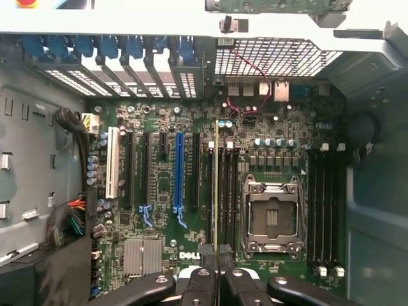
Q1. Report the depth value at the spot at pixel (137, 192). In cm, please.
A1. The depth is 31.3 centimetres.

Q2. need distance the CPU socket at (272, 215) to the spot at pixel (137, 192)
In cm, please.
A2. 17.1 centimetres or so.

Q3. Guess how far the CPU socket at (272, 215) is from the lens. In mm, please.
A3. About 309 millimetres.

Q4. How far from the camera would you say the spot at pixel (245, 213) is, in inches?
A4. Somewhere near 12.2 inches.

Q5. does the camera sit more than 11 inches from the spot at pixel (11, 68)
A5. No

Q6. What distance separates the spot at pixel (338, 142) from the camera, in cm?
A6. The depth is 31.2 centimetres.

